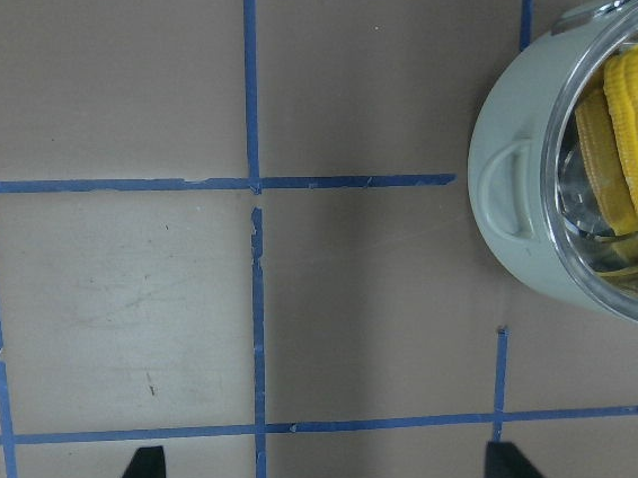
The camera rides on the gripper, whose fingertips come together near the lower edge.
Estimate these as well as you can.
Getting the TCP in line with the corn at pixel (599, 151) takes 26.1 centimeters to the right and 12.7 centimeters up.
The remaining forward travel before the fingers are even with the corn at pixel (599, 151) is 29.9 centimeters.
